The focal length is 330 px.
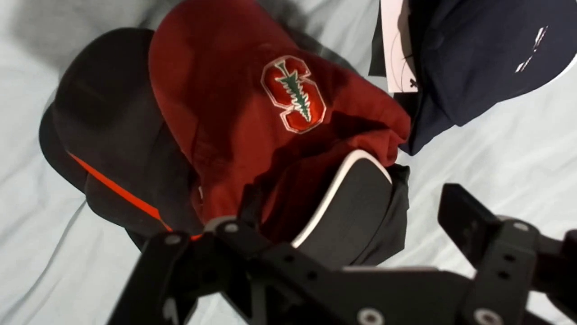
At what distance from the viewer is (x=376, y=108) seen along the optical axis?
26.3 centimetres

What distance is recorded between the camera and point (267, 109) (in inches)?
9.11

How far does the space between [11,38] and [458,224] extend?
340 millimetres

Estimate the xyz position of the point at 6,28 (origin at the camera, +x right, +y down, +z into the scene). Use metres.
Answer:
(-0.221, -0.105, 0.258)

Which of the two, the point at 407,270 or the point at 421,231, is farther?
the point at 421,231

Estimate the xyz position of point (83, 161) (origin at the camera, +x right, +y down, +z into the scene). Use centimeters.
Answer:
(-16.5, -0.1, 26.3)

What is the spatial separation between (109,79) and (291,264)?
0.721 ft

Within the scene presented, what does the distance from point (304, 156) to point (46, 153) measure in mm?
239

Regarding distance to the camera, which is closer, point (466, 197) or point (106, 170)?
point (466, 197)

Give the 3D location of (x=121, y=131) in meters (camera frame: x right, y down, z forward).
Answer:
(-0.128, -0.024, 0.250)

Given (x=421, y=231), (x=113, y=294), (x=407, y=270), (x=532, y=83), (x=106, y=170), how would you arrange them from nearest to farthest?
(x=407, y=270) < (x=106, y=170) < (x=532, y=83) < (x=113, y=294) < (x=421, y=231)

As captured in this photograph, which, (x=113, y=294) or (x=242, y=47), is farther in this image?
(x=113, y=294)

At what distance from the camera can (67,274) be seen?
380 millimetres

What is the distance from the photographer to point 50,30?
0.870ft

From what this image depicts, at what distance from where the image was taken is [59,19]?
0.263 meters

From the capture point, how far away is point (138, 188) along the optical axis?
0.272 meters

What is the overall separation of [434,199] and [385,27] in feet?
0.836

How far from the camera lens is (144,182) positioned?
268mm

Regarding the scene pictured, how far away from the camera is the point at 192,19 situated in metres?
0.244

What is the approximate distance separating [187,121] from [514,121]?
0.406 m

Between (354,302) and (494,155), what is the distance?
0.452 meters

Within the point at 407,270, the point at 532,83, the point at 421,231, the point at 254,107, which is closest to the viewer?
the point at 407,270

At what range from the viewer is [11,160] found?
30.8 centimetres
